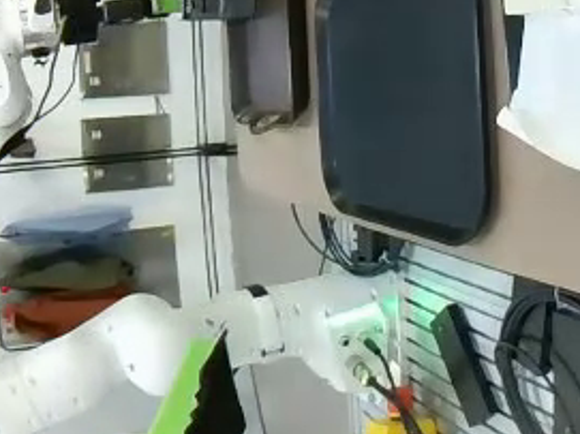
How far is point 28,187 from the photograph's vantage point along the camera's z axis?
4.101m

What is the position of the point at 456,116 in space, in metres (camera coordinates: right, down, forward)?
(0.140, -0.084, 0.636)

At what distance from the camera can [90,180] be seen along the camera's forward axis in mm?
4197

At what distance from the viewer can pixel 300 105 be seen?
37.73 inches

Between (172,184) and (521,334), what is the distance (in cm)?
365.9

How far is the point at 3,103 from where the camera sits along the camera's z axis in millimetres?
975

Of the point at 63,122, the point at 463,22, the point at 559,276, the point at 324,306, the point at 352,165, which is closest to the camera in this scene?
the point at 559,276

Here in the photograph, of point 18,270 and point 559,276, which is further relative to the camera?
point 18,270

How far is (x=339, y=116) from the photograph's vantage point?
86.8cm

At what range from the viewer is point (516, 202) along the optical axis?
57.6 cm

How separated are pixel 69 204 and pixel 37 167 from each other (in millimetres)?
266

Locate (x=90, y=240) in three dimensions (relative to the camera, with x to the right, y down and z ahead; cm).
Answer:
(-111.4, 14.5, 424.9)

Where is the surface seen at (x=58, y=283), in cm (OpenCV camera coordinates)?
(-130.5, 38.7, 424.3)

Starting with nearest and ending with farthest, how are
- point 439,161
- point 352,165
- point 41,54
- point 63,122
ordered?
1. point 439,161
2. point 352,165
3. point 41,54
4. point 63,122

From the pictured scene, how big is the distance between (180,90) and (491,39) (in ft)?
12.458

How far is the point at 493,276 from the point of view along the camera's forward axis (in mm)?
881

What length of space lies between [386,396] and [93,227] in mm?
3397

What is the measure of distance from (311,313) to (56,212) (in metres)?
3.335

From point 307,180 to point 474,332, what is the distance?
0.285m

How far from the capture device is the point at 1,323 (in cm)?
416.8

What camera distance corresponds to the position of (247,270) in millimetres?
4293

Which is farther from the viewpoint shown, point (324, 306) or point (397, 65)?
point (324, 306)

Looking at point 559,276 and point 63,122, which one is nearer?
point 559,276
